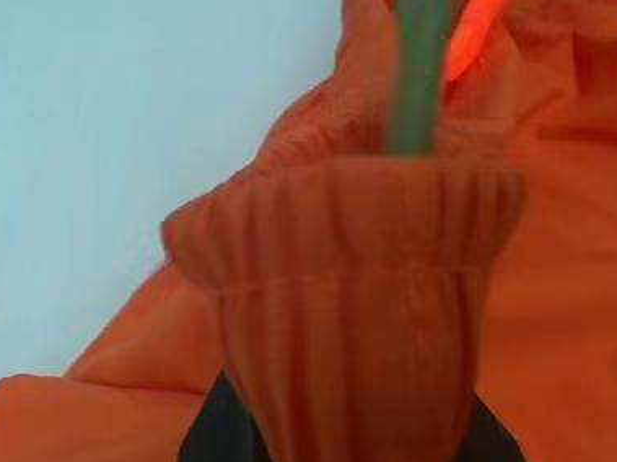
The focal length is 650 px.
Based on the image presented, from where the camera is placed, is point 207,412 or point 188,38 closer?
point 207,412

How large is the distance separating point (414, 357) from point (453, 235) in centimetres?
1.2

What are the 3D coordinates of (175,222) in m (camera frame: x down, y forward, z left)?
(-0.001, 0.067, 0.014)

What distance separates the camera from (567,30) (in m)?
0.178

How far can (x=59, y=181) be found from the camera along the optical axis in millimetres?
242

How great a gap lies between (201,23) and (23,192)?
99 mm

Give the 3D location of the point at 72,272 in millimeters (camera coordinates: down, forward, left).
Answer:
(15, 221, 83)

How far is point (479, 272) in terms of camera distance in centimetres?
6.5

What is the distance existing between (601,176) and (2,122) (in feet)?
0.746

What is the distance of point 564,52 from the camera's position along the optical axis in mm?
177

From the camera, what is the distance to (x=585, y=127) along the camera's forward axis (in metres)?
0.167

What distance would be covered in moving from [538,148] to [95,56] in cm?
19.0

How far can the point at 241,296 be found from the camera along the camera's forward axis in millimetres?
63

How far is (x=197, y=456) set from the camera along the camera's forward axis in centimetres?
6.5

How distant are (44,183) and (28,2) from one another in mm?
113

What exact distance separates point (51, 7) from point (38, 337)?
167 mm

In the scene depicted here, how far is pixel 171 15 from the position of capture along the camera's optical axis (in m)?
0.272

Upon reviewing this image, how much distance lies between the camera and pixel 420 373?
0.062m

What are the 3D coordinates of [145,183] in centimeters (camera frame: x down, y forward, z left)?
(-1.8, 23.3, 6.0)
